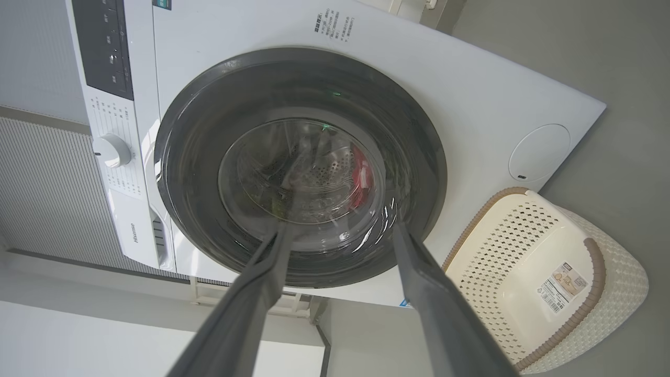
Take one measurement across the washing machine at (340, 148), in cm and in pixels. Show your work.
Physical span ≈ 78.0 cm
Opposite edges: (87, 113), (548, 177)
Span in the image = sqrt((548 - 87)^2 + (177 - 113)^2) = 465 px
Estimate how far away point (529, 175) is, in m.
0.45
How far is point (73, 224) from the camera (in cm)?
136.0
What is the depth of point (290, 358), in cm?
149.3
